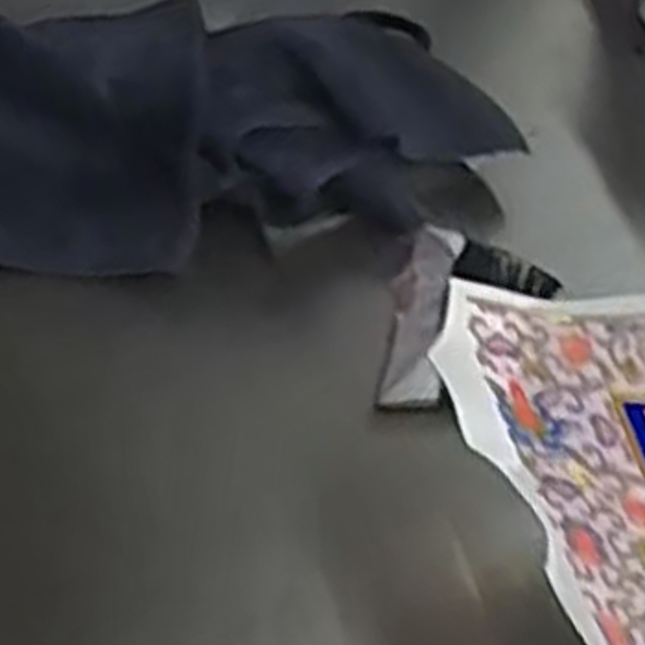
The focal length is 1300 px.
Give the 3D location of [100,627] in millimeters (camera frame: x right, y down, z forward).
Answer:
(-65, 90, 390)

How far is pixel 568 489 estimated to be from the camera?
12.55 inches

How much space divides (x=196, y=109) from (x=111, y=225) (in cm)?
5.2

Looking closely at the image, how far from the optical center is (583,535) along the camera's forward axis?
12.05 inches

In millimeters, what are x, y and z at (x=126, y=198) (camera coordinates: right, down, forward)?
(-70, -44, 485)

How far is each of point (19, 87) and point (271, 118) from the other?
0.09m

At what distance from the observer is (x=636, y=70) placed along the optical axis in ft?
1.92

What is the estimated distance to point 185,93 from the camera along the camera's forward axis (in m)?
0.48

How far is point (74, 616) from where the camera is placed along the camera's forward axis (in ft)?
1.29

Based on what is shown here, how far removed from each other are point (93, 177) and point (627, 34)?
0.26m

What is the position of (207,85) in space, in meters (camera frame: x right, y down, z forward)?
(-0.041, -0.085, 0.483)

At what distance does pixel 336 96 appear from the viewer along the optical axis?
18.71 inches

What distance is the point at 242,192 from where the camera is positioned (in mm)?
489

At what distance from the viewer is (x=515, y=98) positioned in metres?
0.59

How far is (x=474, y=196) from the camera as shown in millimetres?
515
